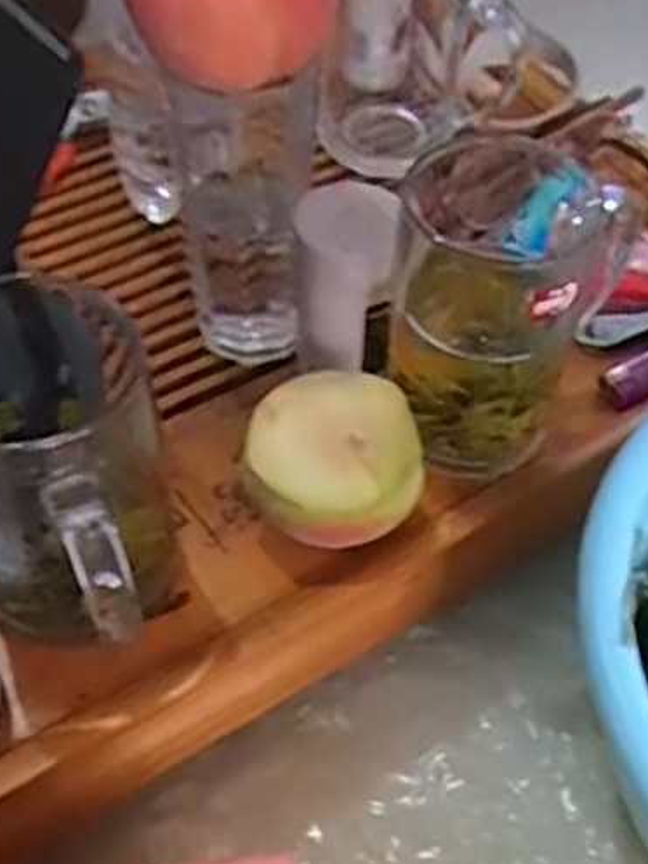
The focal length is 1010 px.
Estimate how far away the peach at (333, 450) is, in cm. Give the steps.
Opposite edges: (240, 460), (423, 460)
Real size ~ 7.3 cm
Size in pixels = 423 - 240 = 183 px
Distance from the camera = focal length * real size / size in pixels = 1010 * 7.3 / 183 = 40.3 cm
